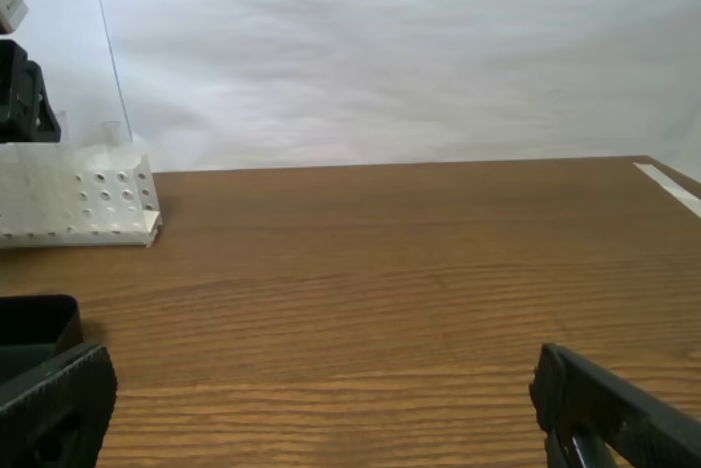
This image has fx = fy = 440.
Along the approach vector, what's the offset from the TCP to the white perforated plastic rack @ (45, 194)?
Moving straight along its axis, the tool tip reaches the level of the white perforated plastic rack @ (45, 194) after 0.287 m.

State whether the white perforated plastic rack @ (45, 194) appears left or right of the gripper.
The side of the gripper that the white perforated plastic rack @ (45, 194) is on is the left.

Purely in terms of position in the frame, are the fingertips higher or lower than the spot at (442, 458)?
The fingertips are higher in the frame.

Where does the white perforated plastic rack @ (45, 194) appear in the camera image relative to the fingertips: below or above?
The white perforated plastic rack @ (45, 194) appears above the fingertips in the camera image.

